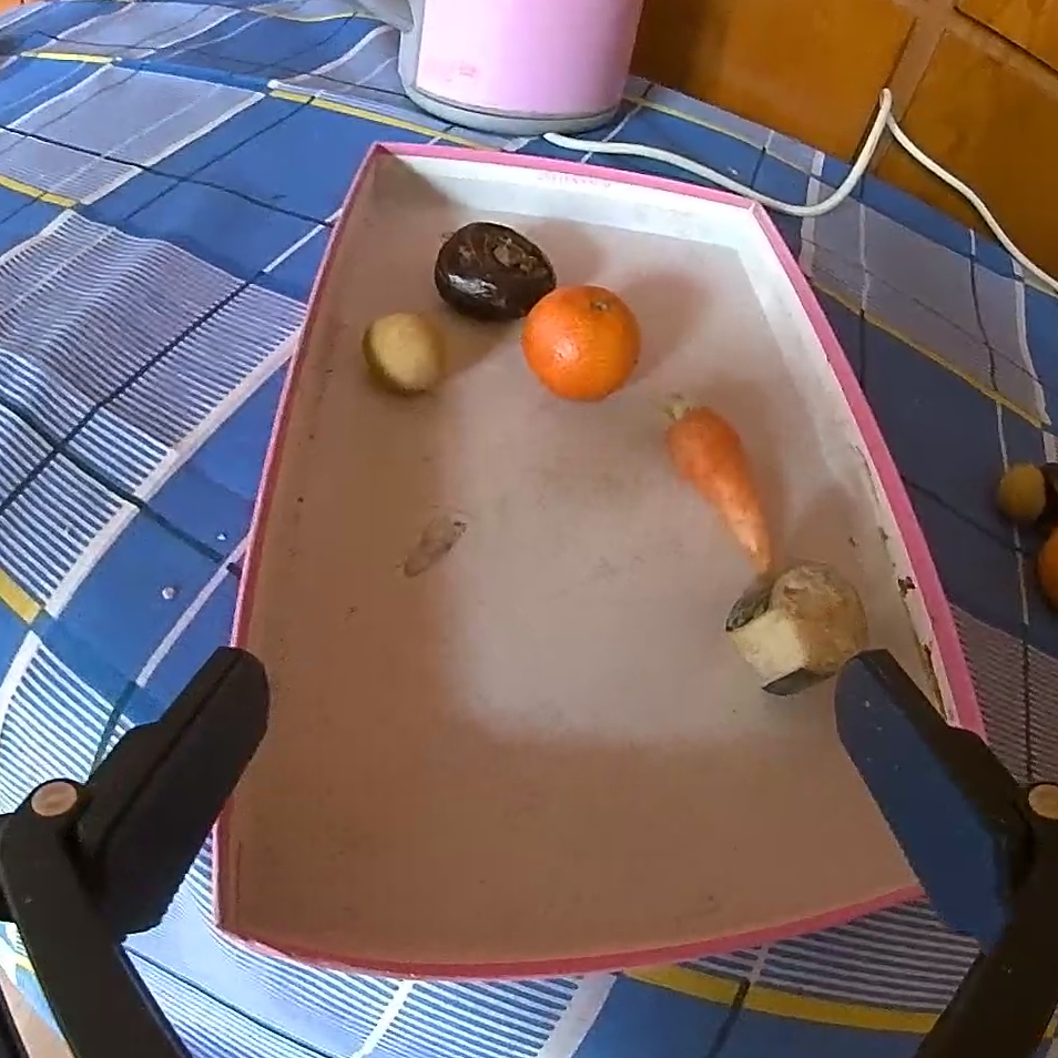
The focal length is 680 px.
- If the photo were rotated 90 degrees clockwise, would the carrot at pixel <720, 480> appear above or below the small yellow fruit at pixel <403, 352>?
- Below.
- Suppose a pointer is wrongly resting on the carrot at pixel <720, 480> instead of the dark fruit at pixel <495, 267>. To fix it, should it slide right or left in the picture?
- Left.
